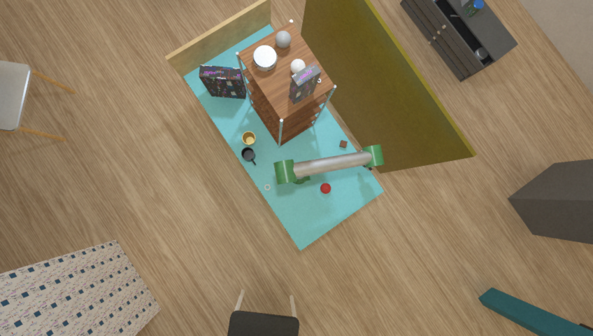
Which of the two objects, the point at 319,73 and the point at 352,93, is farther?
the point at 352,93

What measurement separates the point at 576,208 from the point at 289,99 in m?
2.158

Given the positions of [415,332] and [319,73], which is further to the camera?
[415,332]

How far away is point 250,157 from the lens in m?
1.706

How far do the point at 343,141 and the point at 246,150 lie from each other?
0.549 m

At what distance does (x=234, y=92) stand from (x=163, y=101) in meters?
1.108

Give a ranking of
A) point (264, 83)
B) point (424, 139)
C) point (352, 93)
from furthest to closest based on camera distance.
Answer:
point (352, 93) → point (424, 139) → point (264, 83)

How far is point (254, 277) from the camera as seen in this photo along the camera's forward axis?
7.794 ft

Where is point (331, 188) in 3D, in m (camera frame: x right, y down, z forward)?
(0.193, 0.115, 1.695)

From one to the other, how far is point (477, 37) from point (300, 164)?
1864mm

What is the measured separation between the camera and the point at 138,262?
7.627ft

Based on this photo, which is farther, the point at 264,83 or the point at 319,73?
the point at 264,83

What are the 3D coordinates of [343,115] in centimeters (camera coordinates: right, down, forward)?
(37.8, -42.3, 243.8)

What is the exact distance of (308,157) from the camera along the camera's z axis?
173.3cm

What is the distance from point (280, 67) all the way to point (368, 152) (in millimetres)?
541

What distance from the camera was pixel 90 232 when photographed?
2318 millimetres

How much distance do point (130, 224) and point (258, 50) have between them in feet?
6.285

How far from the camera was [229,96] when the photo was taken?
1.710 metres

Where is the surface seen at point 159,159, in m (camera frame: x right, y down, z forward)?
(-1.076, -0.069, 2.397)

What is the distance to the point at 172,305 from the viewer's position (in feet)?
7.602

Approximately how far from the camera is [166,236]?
2.355 m

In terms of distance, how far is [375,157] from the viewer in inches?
52.82

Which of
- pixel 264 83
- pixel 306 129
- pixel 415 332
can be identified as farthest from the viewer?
pixel 415 332
